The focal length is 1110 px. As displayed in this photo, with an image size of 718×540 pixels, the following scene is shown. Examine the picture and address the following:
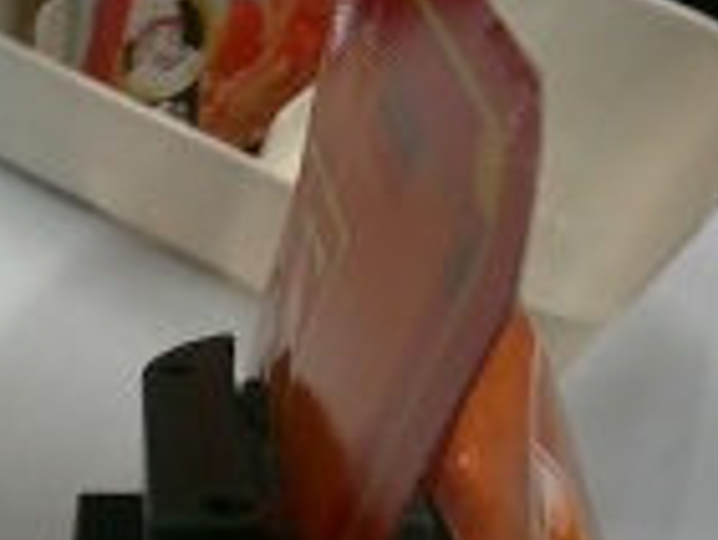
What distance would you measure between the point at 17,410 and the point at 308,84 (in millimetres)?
157

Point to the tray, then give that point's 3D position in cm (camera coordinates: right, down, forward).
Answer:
[588, 94], at (7.9, -6.2, 43.2)

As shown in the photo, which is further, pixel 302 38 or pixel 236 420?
pixel 302 38

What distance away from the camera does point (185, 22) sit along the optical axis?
345 mm

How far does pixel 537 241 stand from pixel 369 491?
37.5 cm

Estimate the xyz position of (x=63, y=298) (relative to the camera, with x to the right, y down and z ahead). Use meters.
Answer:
(-0.091, 0.008, 0.333)

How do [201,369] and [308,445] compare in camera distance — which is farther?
[201,369]

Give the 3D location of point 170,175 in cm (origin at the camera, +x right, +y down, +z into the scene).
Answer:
(-5.8, -2.9, 34.0)

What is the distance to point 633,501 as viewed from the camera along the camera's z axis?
0.357m

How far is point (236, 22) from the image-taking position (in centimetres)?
35.4

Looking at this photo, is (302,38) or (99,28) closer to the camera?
(99,28)

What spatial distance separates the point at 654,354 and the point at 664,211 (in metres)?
0.070

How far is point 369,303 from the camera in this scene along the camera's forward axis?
0.262 feet

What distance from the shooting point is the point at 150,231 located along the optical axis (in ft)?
1.188

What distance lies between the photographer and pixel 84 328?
327 mm

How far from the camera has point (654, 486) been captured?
14.39 inches

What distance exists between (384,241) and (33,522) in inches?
8.50

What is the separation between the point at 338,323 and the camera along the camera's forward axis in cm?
8.5
